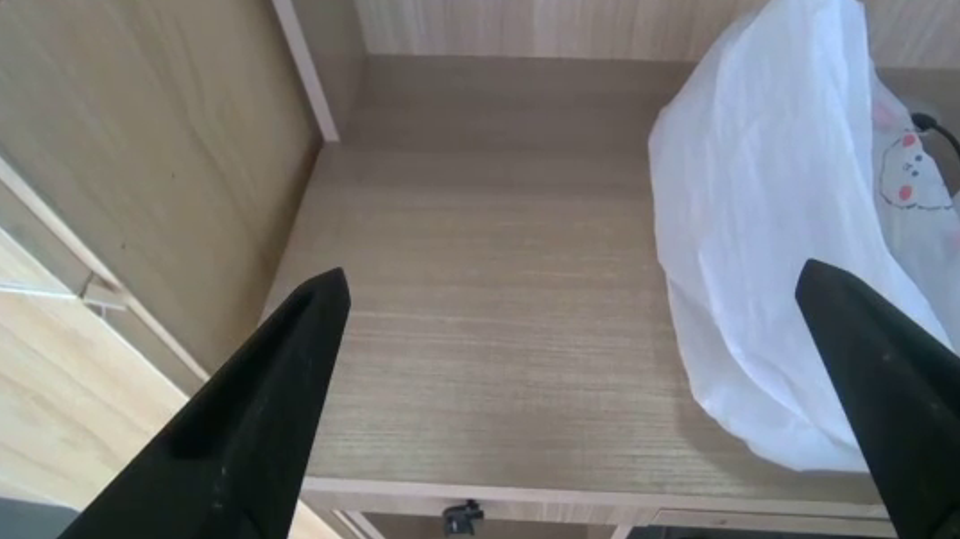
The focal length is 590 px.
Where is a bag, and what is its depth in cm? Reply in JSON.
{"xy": [796, 179], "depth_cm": 32.7}
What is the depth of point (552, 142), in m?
0.553
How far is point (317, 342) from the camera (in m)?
0.111
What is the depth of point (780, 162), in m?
0.336
